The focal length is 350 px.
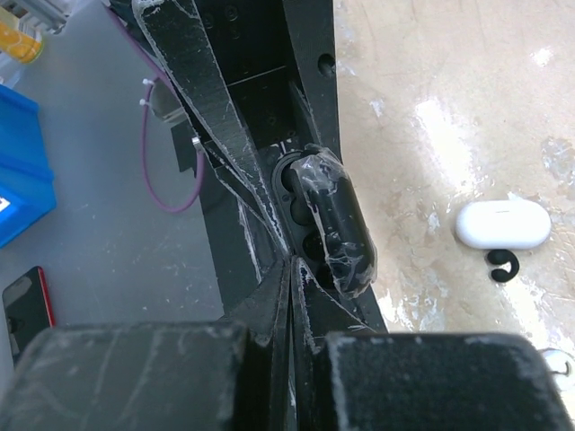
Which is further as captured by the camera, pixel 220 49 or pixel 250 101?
pixel 250 101

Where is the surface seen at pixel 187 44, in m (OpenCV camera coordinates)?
(-0.040, -0.066, 0.132)

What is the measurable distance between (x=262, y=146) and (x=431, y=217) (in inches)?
7.23

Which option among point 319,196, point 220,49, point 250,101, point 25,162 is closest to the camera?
point 319,196

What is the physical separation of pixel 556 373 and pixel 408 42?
1.054 ft

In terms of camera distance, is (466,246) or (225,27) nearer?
(225,27)

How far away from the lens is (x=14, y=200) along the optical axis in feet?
1.432

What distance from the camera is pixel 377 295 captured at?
1.048 ft

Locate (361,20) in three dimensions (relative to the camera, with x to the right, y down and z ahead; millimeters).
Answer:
(74, -221, 386)

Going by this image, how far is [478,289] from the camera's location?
11.47 inches

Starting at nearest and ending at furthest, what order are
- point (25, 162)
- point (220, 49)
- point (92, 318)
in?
1. point (220, 49)
2. point (92, 318)
3. point (25, 162)

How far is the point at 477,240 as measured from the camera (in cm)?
28.0

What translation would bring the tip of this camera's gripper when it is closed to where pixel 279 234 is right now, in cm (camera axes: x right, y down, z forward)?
(-0.5, -1.2, 0.8)

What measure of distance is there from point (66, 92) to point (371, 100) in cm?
47.7

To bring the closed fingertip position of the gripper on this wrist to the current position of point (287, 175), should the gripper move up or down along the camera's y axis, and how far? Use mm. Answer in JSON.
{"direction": "up", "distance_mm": 37}

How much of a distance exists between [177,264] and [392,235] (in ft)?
0.778

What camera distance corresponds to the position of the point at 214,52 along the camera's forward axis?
0.154 metres

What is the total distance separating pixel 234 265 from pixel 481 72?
30.5cm

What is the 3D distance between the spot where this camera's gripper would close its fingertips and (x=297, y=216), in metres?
0.020

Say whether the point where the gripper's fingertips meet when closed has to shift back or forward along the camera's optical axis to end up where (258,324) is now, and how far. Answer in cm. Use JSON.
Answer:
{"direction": "back", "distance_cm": 7.2}

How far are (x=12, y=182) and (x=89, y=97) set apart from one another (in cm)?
16.7

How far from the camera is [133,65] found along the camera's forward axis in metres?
0.500

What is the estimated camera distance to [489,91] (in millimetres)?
321

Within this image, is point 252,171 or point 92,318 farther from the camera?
point 92,318

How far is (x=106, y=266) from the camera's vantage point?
1.439 ft

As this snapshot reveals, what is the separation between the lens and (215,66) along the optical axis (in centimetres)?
13.9

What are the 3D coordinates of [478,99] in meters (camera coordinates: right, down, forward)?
(0.169, -0.112, 0.323)
